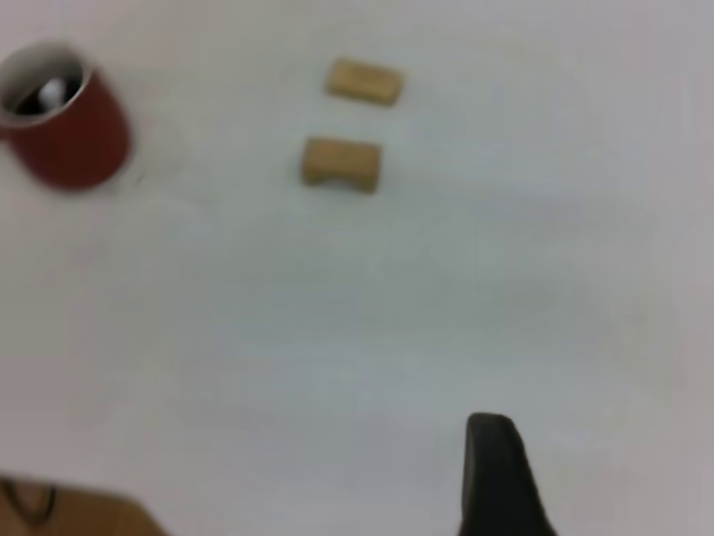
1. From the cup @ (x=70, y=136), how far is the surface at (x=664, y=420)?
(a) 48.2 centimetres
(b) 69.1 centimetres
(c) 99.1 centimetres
a
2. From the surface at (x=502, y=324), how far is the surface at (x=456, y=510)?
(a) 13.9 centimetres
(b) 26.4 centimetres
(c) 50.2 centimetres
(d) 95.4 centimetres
a
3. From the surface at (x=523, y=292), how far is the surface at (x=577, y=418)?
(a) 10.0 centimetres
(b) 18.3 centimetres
a
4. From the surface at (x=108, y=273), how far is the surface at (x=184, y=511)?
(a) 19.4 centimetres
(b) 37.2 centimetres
a
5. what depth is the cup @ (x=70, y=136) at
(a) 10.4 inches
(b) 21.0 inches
b
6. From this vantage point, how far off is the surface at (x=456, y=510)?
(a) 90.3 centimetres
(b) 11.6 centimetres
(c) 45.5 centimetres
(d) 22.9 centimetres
c
